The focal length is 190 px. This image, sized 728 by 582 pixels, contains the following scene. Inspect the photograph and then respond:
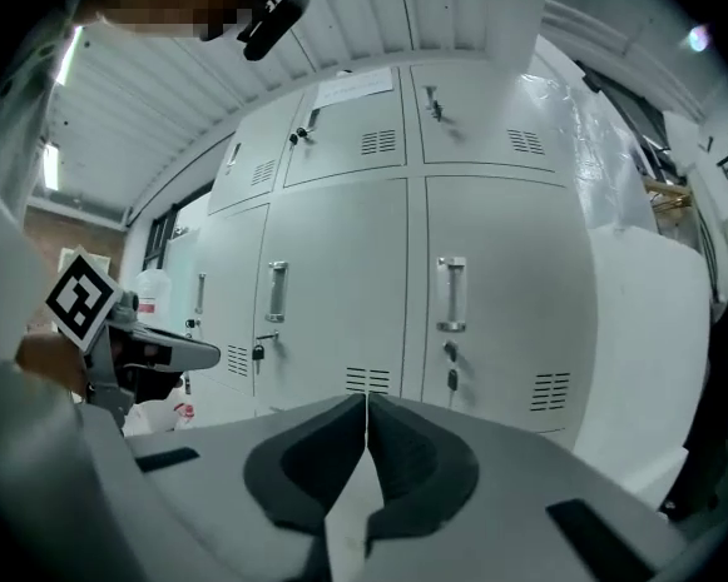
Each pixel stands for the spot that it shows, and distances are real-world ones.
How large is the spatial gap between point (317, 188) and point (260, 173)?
20.9 centimetres

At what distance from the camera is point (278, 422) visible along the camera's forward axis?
2.46 inches

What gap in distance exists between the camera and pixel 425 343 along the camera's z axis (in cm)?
25.8

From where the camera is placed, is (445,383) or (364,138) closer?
(445,383)

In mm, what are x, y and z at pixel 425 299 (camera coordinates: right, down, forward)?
(89, 12, 266)

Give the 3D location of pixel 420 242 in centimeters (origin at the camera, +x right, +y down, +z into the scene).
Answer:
(8.5, -7.5, 27.8)

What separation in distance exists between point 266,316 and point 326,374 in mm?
162

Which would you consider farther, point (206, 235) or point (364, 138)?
point (206, 235)

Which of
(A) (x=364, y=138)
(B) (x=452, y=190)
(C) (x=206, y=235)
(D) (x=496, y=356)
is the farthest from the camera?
(C) (x=206, y=235)

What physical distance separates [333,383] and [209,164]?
2.59 m

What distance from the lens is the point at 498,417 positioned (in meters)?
0.21

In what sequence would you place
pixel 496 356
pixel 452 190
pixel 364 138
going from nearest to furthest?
pixel 496 356, pixel 452 190, pixel 364 138

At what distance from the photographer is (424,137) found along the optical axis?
0.30m

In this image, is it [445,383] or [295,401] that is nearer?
[445,383]

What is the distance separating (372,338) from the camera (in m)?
0.28

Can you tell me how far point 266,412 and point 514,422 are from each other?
0.45 metres

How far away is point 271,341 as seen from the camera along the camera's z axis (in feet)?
1.08

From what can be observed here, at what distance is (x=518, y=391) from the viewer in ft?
0.69

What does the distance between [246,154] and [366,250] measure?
0.52m

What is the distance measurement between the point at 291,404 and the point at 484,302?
365 mm

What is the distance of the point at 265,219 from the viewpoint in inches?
14.79

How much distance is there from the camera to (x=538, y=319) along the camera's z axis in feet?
0.71

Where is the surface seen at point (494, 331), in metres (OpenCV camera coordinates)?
(0.185, 0.055, 0.234)
